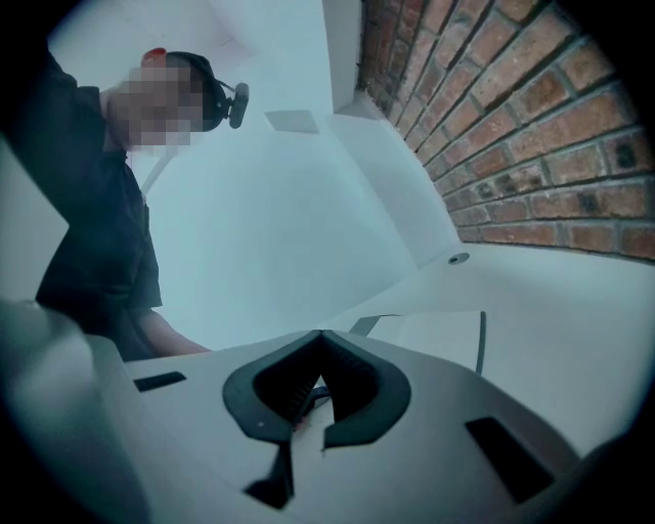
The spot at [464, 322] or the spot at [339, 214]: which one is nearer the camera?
I'd say the spot at [464, 322].
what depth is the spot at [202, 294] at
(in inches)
The depth is 31.4 inches.
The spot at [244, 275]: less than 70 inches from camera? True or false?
True
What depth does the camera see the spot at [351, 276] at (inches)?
Close to 26.9 inches.
